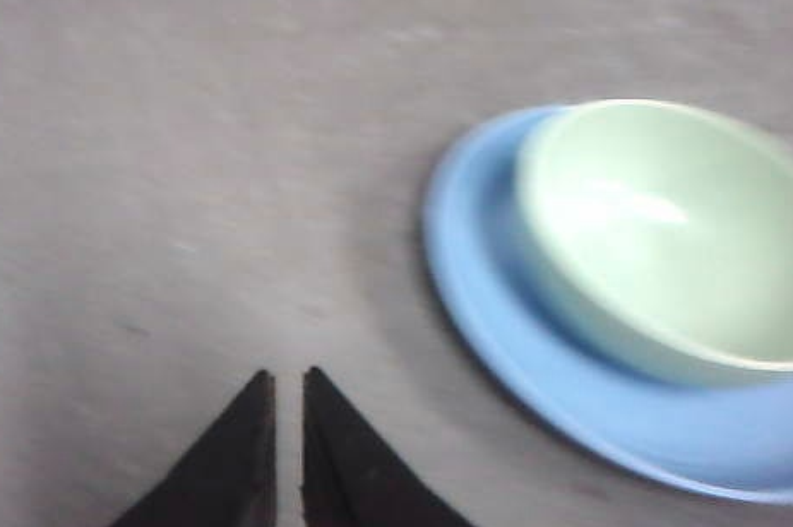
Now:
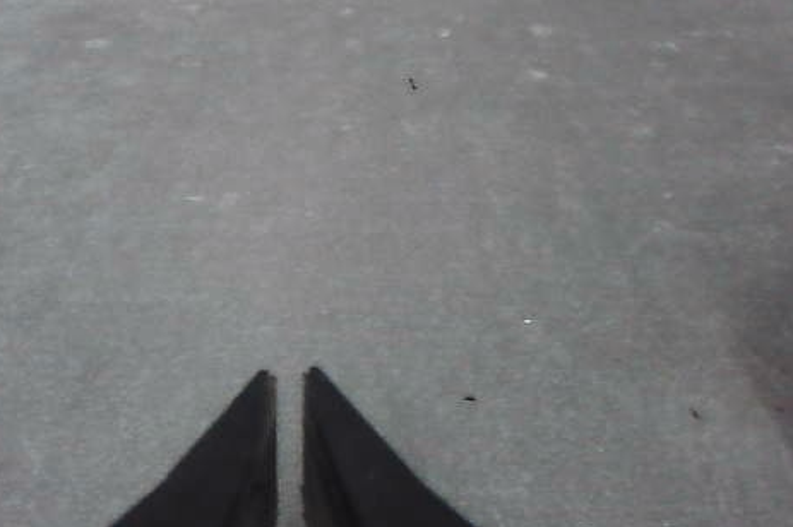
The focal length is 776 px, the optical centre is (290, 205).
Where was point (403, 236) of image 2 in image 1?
[74, 177]
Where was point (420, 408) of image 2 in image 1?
[92, 352]
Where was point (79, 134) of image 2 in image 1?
out of view
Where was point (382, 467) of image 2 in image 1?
on the gripper
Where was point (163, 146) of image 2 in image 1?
out of view
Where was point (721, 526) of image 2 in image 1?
hidden
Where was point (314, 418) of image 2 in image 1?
on the gripper
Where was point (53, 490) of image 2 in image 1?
out of view
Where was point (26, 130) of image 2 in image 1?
out of view
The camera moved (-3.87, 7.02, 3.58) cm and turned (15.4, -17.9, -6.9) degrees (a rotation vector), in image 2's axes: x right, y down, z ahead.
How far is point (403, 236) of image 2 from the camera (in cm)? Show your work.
In image 1: (74, 177)
Lens distortion: small
Corrected for the turn = (74, 177) rotated by (-15.4, 17.9, 6.9) degrees = (313, 376)
Parallax in y = 376 - 236 = 140 px
Pixels from centre = 376 - 205 = 171 px
Depth = (focal length * move down - pixels from centre * move ahead) / parallax = (776 * 7.02 - 171 * 3.58) / 140 = (5447.52 - 612.18) / 140 = 4835.34 / 140 = 34.5 cm
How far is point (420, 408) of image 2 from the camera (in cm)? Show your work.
In image 1: (92, 352)
Lens distortion: small
Corrected for the turn = (92, 352) rotated by (-15.4, 17.9, 6.9) degrees = (303, 565)
Parallax in y = 565 - 408 = 157 px
Pixels from centre = 565 - 205 = 360 px
Depth = (focal length * move down - pixels from centre * move ahead) / parallax = (776 * 7.02 - 360 * 3.58) / 157 = (5447.52 - 1288.8) / 157 = 4158.72 / 157 = 26.5 cm
